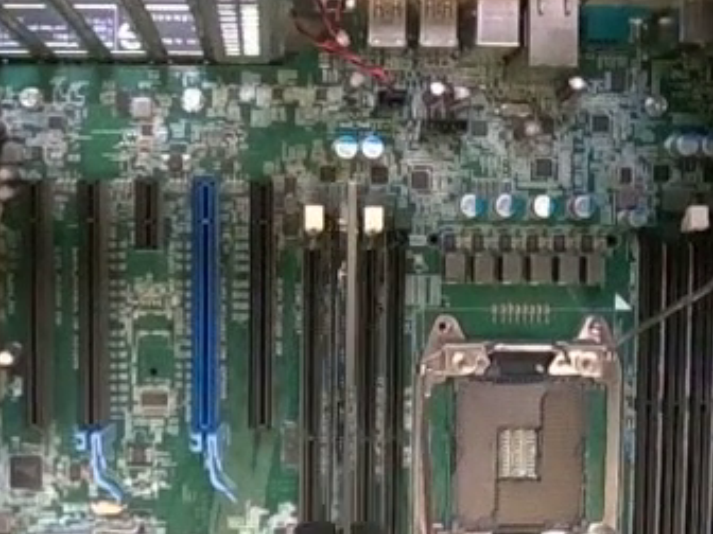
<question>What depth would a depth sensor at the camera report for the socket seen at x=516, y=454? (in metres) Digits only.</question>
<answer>0.315</answer>
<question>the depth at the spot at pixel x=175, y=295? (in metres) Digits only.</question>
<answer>0.303</answer>
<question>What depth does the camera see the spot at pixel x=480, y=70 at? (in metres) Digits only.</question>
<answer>0.313</answer>
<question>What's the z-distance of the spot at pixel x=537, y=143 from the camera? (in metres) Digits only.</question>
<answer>0.316</answer>
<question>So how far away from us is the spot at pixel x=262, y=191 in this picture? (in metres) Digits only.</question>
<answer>0.296</answer>
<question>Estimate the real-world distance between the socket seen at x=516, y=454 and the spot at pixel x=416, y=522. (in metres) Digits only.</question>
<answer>0.045</answer>
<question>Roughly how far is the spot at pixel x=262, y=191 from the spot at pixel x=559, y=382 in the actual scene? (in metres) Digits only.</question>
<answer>0.130</answer>
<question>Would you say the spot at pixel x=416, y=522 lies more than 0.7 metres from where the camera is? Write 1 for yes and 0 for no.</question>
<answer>0</answer>
